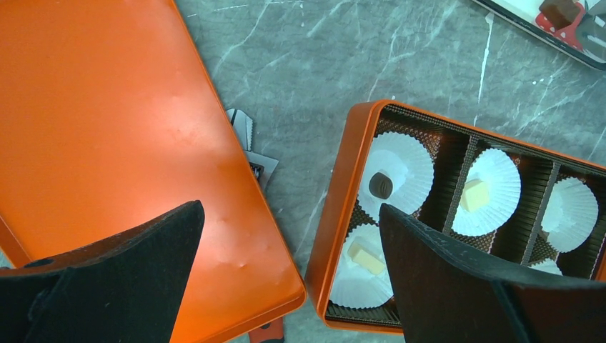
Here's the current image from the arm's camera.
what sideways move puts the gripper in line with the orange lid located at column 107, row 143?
15.5 centimetres to the left or so.
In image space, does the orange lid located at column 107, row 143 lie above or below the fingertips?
In the photo, the orange lid located at column 107, row 143 is above the fingertips.
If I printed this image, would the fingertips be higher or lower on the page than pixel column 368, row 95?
The fingertips are lower in the image.
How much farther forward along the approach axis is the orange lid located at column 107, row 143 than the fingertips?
9.6 centimetres forward.
